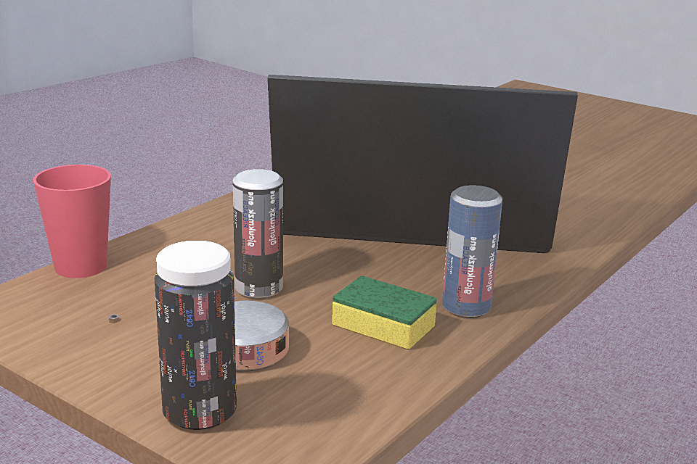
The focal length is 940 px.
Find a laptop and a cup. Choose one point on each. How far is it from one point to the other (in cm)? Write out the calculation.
Laptop: at (416, 157), depth ≈ 108.9 cm
Cup: at (75, 217), depth ≈ 101.4 cm
Gap across the image ≈ 38.1 cm
Depth gap = 108.9 − 101.4 = 7.5 cm
Distance = √(gap across the image² + depth gap²) = √(38.1² + 7.5²) = 38.8 cm
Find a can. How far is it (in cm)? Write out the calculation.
Pixel: (258, 233)
Edge pixels: (234, 234), (282, 234)
Size in pixels = 282 − 234 = 48 px
True size ≈ 5.1 cm
Distance = focal length × true size ÷ size in pixels = 940 × 5.1 ÷ 48 = 99.9 cm
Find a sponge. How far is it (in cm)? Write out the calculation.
Pixel: (384, 312)
Edge pixels: (332, 297), (433, 326)
Size in pixels = √((433 − 332)² + (326 − 297)²) = 105 px
True size ≈ 10.8 cm
Distance = focal length × true size ÷ size in pixels = 940 × 10.8 ÷ 105 = 96.7 cm
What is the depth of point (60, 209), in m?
1.008
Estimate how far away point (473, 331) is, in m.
0.968
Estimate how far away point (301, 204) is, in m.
1.146
